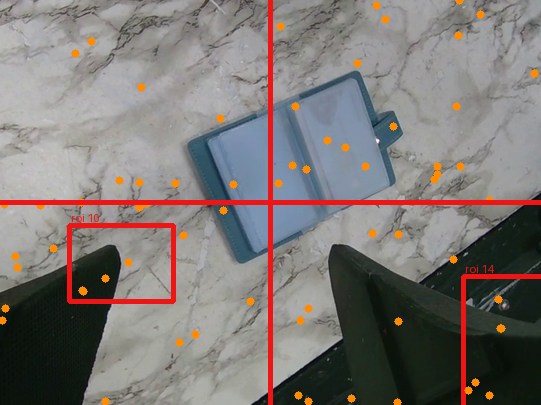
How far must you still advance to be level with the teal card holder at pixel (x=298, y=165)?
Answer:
about 12.7 cm
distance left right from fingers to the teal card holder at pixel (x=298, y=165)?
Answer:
5.2 cm right
